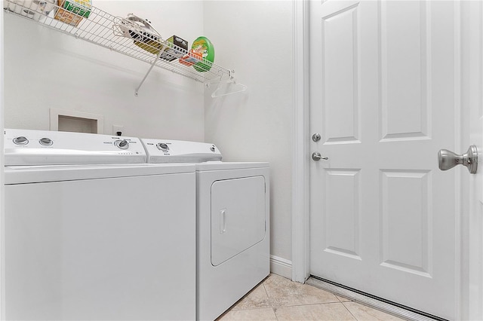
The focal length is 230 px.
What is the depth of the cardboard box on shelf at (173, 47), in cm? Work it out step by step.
Opposite edges: (178, 36), (168, 62)
Physical size ≈ 18.2 cm
Size in pixels = √((178 - 168)² + (62 - 36)²) = 28 px
Depth = focal length · physical size / size in pixels = 230 · 18.2 / 28 = 149.5 cm
